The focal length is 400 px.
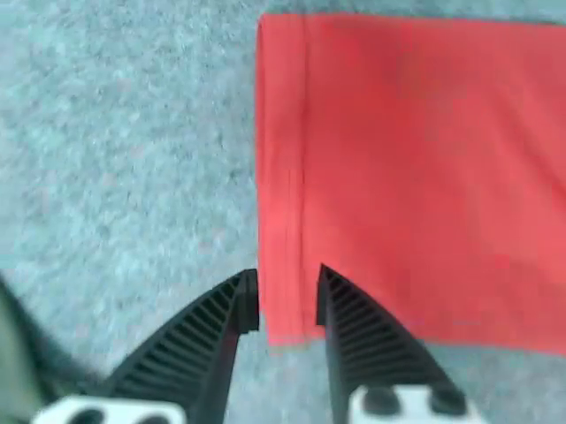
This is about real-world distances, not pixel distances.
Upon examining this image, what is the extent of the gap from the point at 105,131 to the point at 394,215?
0.479ft

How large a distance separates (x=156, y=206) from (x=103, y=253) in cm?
3.6

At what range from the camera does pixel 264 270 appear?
0.623ft

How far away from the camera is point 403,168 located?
0.19m

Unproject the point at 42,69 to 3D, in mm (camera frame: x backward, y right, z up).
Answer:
(-193, -116, 69)

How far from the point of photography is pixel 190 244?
0.20m

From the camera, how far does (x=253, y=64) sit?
191 mm

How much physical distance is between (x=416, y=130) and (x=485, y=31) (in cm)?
5.4

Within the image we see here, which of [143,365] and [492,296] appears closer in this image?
[143,365]

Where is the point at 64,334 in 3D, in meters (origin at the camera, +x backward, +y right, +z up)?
(-0.207, -0.112, -0.063)

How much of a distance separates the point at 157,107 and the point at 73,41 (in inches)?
1.97

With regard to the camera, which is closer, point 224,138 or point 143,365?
point 143,365

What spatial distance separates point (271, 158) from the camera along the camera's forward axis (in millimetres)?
186

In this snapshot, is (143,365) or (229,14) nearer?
(143,365)

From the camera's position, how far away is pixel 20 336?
199 mm

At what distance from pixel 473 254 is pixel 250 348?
12.0 centimetres

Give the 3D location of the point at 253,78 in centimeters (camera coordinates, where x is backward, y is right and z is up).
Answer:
(-19.2, -1.4, 6.5)

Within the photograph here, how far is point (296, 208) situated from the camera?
0.19 m

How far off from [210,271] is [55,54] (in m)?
0.13

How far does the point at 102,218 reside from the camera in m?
0.20

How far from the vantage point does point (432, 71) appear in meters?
0.18
